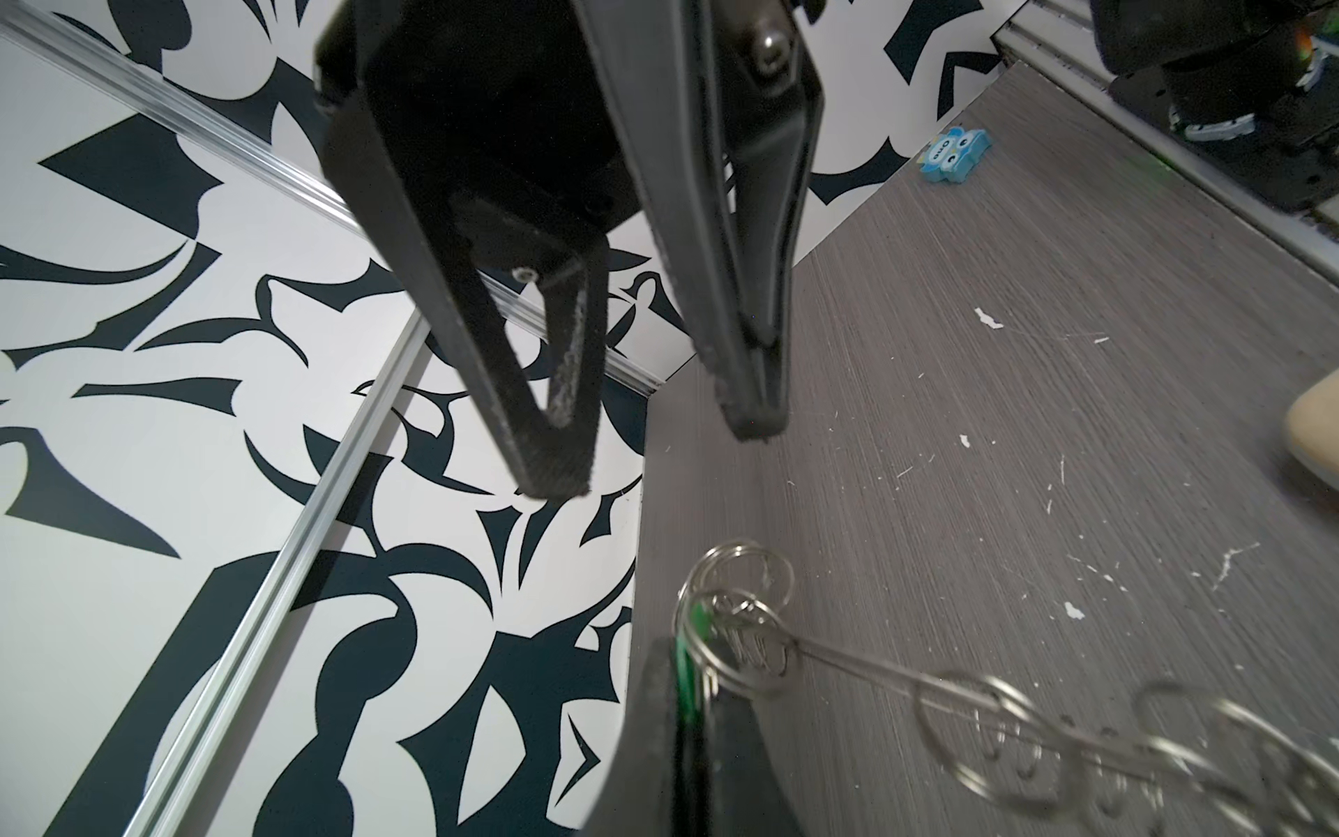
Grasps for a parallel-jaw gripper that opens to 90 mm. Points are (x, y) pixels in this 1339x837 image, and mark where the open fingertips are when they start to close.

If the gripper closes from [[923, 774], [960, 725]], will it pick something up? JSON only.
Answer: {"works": true}

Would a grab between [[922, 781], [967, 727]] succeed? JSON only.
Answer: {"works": true}

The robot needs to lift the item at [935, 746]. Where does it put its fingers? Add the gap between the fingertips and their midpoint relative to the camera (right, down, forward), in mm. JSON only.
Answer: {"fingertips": [[924, 768], [958, 730]], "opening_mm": 35, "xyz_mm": [174, 225, 321]}

